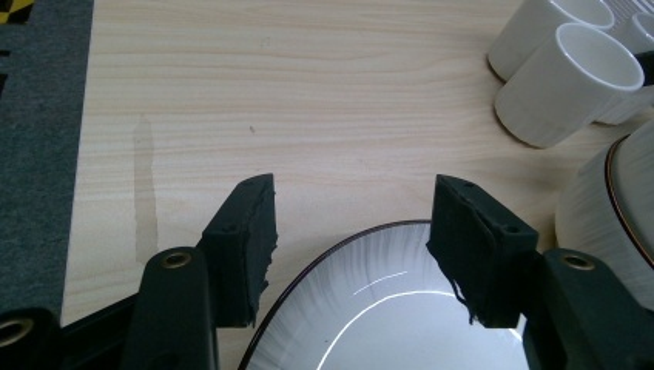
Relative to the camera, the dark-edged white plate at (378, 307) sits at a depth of one hundred fifty-six millimetres.
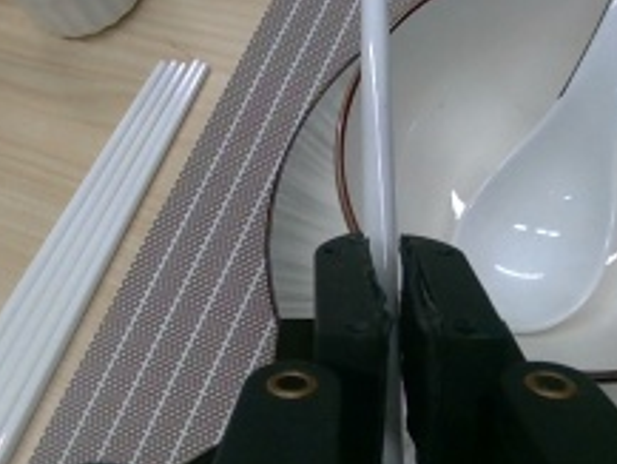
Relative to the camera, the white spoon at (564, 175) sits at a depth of one hundred seventy-six millimetres.
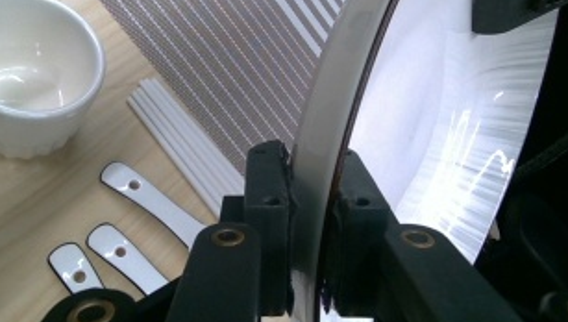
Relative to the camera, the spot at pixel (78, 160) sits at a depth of two hundred thirty-three millimetres.
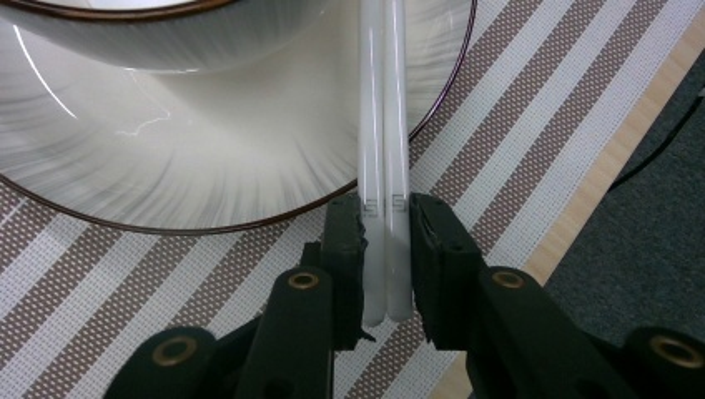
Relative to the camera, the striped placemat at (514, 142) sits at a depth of one hundred forty-nine millimetres.
